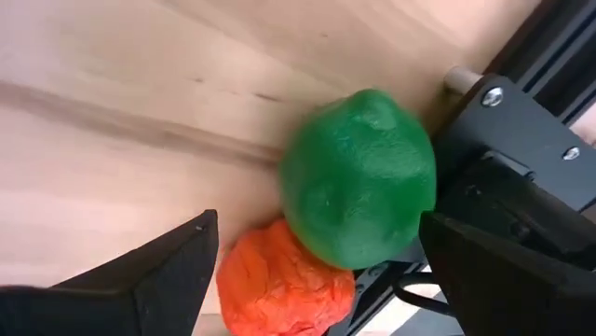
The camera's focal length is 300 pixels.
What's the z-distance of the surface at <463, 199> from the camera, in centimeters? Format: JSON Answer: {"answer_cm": 15.2}
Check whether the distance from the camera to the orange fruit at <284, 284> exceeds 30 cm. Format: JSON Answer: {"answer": false}
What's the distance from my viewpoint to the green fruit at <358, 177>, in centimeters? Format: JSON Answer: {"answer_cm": 11.3}
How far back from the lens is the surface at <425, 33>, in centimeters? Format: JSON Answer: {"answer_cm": 14.6}
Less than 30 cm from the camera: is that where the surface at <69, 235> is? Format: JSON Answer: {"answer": true}
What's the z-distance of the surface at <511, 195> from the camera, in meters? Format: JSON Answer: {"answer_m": 0.136}
